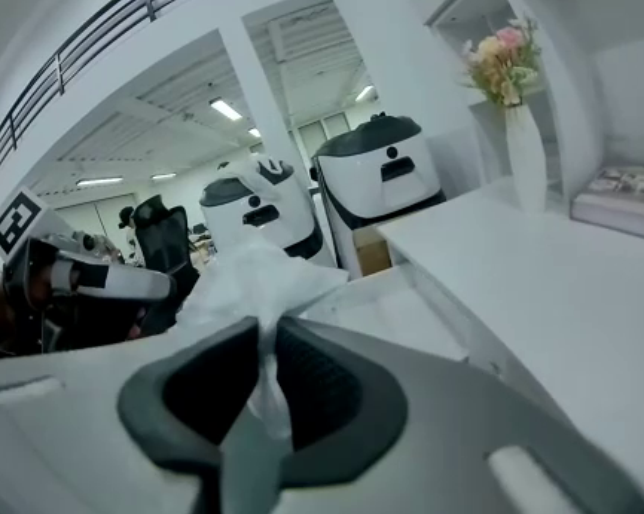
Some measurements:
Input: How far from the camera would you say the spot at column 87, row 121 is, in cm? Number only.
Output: 127.4
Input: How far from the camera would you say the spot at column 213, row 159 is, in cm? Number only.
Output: 420.4
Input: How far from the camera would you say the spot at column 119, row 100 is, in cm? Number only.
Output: 132.1
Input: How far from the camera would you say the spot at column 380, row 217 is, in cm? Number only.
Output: 102.8
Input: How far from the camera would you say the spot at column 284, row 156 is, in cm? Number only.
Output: 159.6
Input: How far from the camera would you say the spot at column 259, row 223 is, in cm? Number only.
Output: 99.9
